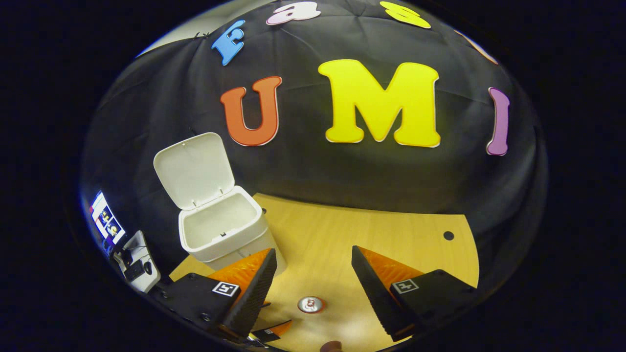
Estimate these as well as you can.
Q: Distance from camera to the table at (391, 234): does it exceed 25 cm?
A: yes
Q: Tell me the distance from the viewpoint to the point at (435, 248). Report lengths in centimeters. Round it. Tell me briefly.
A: Measured from the camera, the point at (435, 248) is 39 cm away.
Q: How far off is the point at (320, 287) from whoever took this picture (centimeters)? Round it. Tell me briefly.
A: The point at (320, 287) sits 37 cm from the camera.
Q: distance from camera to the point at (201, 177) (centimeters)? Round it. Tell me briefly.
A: From where the picture was taken, the point at (201, 177) is about 34 cm away.
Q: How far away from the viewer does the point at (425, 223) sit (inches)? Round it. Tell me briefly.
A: The point at (425, 223) appears at a camera distance of 21 in.
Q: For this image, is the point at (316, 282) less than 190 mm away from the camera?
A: no
